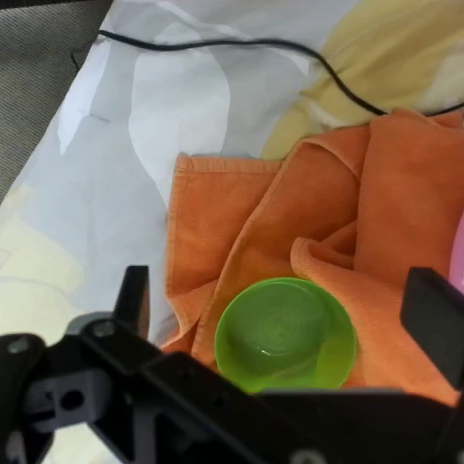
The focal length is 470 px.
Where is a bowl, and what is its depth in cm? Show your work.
Pixel: (280, 329)
Opposite edges: (215, 337), (354, 331)
Size in pixels = sqrt((354 - 215)^2 + (337 - 331)^2) = 139 px
True size ≈ 11.9 cm
Distance = focal length * true size / size in pixels = 470 * 11.9 / 139 = 40.2 cm
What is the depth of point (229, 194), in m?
0.43
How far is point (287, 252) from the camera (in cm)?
43.1
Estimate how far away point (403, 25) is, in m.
0.42
